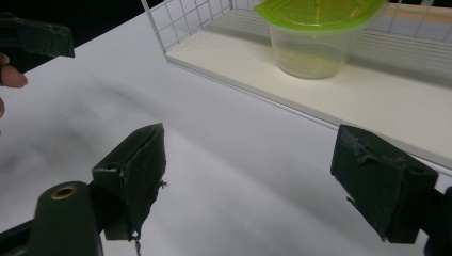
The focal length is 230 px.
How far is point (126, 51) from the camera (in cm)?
38.5
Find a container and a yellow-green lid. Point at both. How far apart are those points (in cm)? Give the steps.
Container: pixel (318, 27), depth: about 18.9 cm
Yellow-green lid: pixel (303, 15), depth: about 20.7 cm
Difference across the image: about 1.9 cm
Depth difference = 20.7 - 18.9 = 1.8 cm
Straight-line distance = sqrt(difference across the image^2 + depth difference^2) = sqrt(1.9^2 + 1.8^2) = 2.6 cm
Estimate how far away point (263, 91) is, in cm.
24.2
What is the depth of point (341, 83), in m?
0.228
